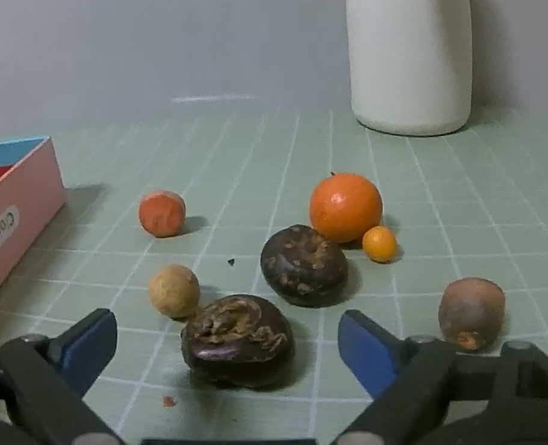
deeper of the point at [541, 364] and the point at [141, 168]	The point at [141, 168].
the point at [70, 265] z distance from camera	10.5 in.
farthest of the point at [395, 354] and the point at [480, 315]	The point at [480, 315].
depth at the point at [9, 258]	10.1 in.
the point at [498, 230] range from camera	10.4 in.
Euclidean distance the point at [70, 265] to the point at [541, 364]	10.4 in.
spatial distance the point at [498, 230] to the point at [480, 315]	4.7 in.
